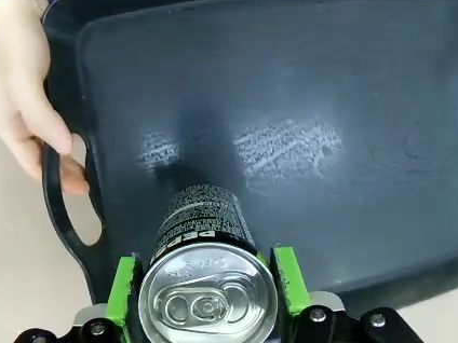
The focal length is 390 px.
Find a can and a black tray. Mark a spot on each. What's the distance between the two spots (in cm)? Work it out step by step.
Can: pixel (206, 293), depth ≈ 12.6 cm
Black tray: pixel (310, 85), depth ≈ 27.7 cm
Offset across the image ≈ 13.7 cm
Depth offset = 27.7 - 12.6 = 15.1 cm
Distance = √(offset across the image² + depth offset²) = √(13.7² + 15.1²) = 20.4 cm
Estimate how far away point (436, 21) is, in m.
0.26
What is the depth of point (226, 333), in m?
0.13
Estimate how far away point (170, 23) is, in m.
0.27
